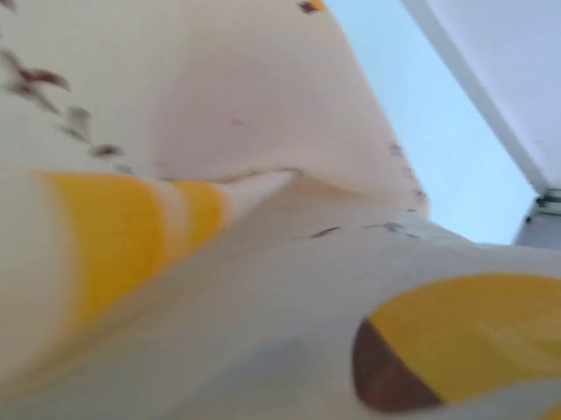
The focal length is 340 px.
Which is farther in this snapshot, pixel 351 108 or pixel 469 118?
pixel 469 118

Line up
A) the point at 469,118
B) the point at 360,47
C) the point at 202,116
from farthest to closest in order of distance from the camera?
the point at 469,118 → the point at 360,47 → the point at 202,116

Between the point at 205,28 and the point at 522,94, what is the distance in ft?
1.012

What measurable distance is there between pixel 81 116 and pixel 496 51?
341mm

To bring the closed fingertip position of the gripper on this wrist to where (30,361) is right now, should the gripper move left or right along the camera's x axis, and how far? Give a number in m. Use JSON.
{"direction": "left", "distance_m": 0.039}

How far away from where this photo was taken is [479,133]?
1.208 feet

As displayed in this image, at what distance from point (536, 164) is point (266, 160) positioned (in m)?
0.364

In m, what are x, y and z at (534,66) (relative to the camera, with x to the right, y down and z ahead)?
(0.222, -0.130, 0.301)

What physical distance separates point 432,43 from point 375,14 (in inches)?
2.88

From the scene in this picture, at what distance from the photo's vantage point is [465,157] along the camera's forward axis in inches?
14.15

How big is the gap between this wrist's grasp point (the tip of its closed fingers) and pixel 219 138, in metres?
0.114

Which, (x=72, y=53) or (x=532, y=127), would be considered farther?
(x=532, y=127)

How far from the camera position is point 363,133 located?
276 millimetres

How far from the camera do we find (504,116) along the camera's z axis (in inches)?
14.57

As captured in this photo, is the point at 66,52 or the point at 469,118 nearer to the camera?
the point at 66,52

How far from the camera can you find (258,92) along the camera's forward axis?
0.239 m

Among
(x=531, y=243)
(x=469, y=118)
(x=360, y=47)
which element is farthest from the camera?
(x=531, y=243)

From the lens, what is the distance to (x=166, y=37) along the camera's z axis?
210 mm

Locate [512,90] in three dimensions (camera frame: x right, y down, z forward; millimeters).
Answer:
(226, -121, 336)

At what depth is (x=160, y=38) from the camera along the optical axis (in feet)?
0.686

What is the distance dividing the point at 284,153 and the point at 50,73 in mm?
145

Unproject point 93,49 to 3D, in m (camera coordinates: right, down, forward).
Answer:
(-0.109, -0.093, 0.193)

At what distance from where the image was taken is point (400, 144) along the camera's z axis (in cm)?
31.0

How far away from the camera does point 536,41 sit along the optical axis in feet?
0.922

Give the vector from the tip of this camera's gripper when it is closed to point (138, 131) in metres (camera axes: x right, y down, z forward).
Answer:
(-0.089, -0.067, 0.063)

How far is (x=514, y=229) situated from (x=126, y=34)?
45.7cm

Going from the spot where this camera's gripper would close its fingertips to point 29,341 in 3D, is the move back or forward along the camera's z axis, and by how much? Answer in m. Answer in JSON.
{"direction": "back", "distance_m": 0.095}
